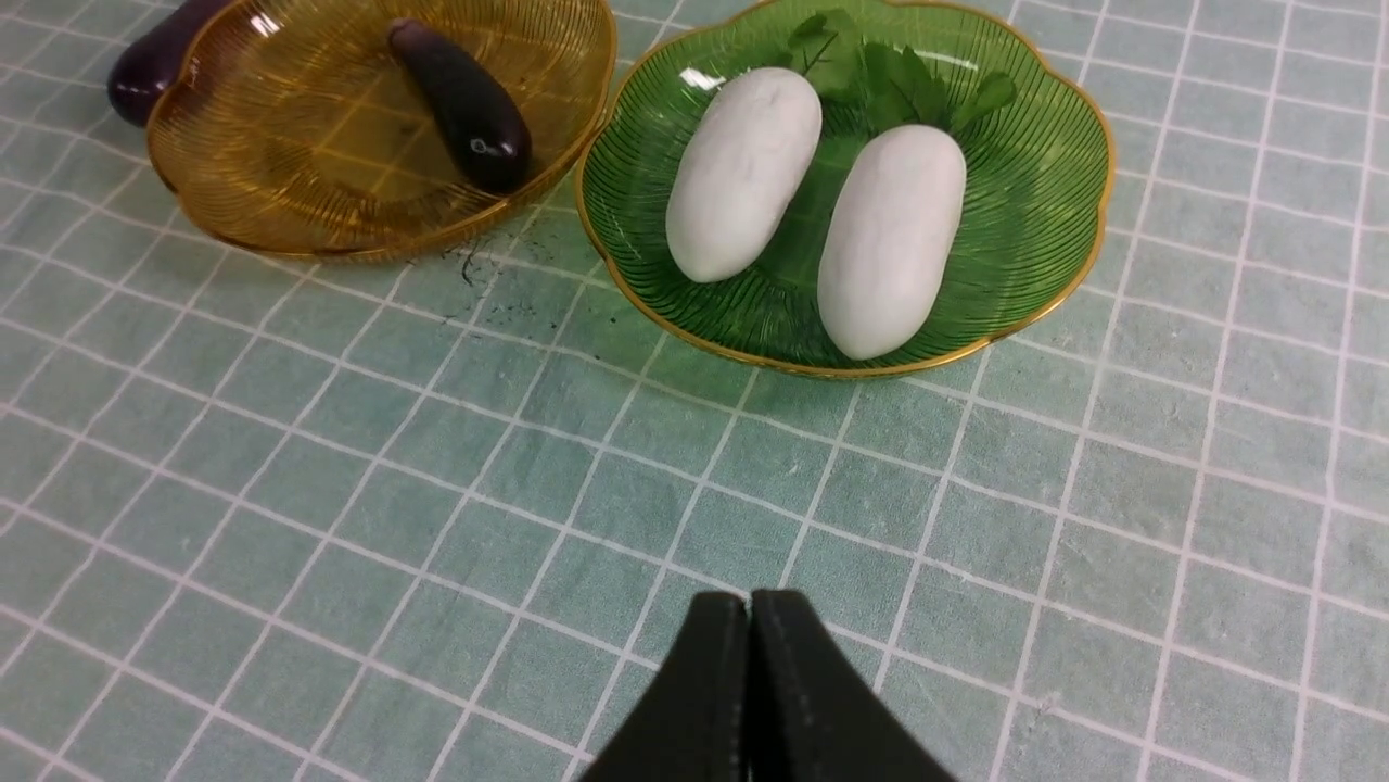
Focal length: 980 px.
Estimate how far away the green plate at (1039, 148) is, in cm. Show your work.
Actual span: about 24.7 cm
Edge pixels: (576, 188), (1110, 188)
Apparent span = 1110 - 576 = 534 px
Depth = focal length * actual span / apparent span = 980 * 24.7 / 534 = 45.3 cm
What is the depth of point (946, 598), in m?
0.388
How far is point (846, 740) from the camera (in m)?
0.081
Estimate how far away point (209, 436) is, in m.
0.460
